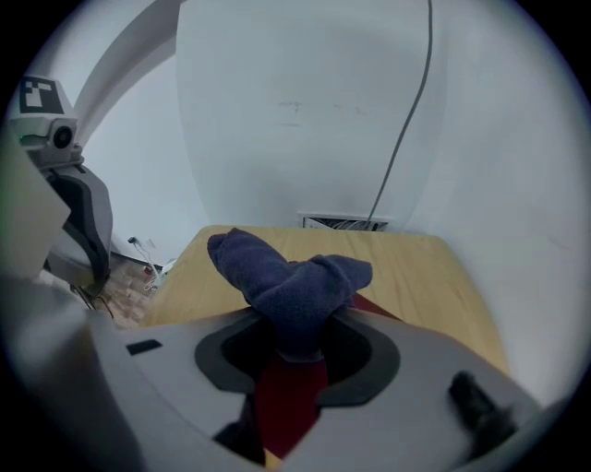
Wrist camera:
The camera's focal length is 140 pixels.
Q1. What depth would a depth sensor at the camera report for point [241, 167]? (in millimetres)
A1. Roughly 355 mm.

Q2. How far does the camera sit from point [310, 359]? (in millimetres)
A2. Roughly 86 mm.

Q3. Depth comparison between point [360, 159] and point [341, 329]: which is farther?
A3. Point [360, 159].

